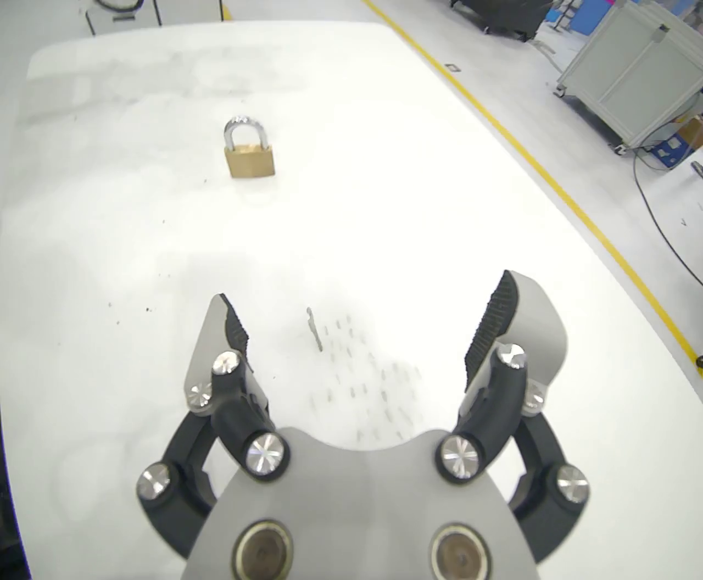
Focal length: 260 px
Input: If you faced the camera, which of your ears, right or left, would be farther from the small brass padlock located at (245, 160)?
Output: Left.
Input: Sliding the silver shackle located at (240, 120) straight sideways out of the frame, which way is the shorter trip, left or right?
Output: Left.
